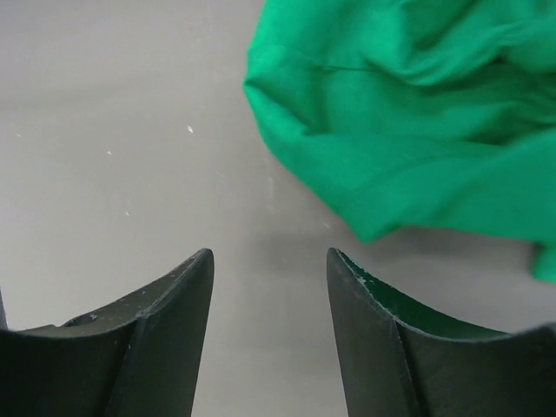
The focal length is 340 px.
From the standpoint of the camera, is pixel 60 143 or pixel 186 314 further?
pixel 60 143

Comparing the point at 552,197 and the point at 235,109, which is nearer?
the point at 552,197

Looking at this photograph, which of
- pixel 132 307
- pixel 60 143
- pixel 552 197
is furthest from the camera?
pixel 60 143

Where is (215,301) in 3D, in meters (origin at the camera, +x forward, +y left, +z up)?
(0.194, 0.035, -0.052)

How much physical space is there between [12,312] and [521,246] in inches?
11.81

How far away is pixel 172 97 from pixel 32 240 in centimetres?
12.6

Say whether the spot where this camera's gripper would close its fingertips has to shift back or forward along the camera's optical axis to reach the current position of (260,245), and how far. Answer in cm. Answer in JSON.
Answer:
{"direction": "forward", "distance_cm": 3.8}

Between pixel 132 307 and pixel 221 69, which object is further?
pixel 221 69

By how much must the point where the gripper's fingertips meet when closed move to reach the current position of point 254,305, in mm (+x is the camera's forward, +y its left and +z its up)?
(41, 9, -32)

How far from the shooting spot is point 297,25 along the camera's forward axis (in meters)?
0.157

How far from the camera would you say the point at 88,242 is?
8.02 inches

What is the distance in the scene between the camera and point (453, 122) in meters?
0.153

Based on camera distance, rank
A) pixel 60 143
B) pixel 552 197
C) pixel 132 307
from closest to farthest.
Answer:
pixel 132 307 < pixel 552 197 < pixel 60 143

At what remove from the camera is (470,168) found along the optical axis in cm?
14.0

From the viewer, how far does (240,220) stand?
0.614ft

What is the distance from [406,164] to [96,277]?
185 millimetres

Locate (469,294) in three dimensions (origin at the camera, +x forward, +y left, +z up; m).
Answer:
(0.172, -0.098, -0.042)

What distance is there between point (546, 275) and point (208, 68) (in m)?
0.199

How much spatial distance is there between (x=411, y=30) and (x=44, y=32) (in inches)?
7.94

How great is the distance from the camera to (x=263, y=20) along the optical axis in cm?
16.1

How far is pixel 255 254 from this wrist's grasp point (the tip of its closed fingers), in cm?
4.0

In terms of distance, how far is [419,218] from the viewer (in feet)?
0.461

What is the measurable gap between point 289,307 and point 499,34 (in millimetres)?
162

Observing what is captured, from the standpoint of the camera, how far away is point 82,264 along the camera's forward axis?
206mm

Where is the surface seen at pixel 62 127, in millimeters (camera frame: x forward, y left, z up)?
(199, 128, 50)

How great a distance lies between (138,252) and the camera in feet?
0.652

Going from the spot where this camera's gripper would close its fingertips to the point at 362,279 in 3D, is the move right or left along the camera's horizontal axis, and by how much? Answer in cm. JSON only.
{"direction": "right", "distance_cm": 3.1}
